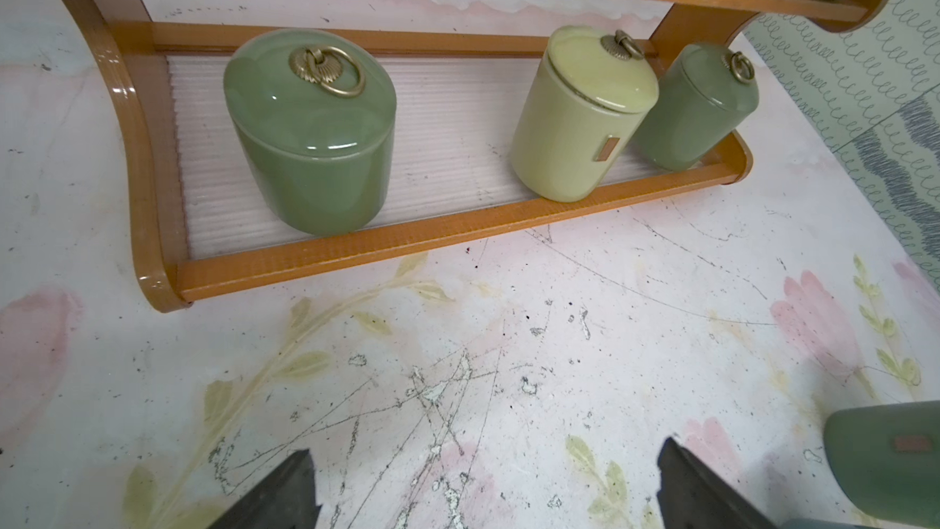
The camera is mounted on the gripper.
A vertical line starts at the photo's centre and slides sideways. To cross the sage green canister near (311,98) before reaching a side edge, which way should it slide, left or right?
Left
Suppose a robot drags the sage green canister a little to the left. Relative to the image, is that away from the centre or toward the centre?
Away from the centre
